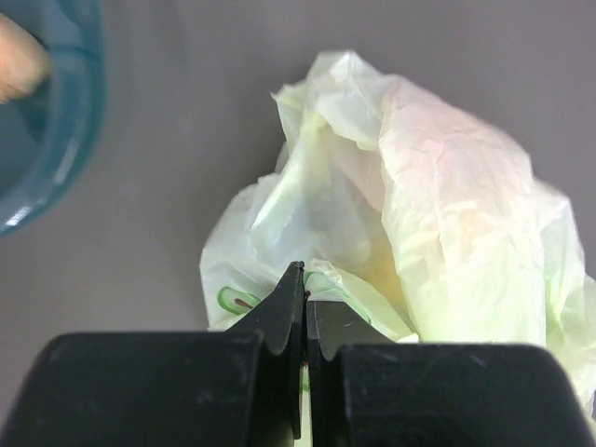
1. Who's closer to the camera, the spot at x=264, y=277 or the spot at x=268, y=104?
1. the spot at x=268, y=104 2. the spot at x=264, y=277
2
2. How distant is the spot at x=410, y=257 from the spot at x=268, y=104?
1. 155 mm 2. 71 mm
1
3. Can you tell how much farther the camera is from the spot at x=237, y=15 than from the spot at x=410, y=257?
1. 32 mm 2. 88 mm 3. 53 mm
2
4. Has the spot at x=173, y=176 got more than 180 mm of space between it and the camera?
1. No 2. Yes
2
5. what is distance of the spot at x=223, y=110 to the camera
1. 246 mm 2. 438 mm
1
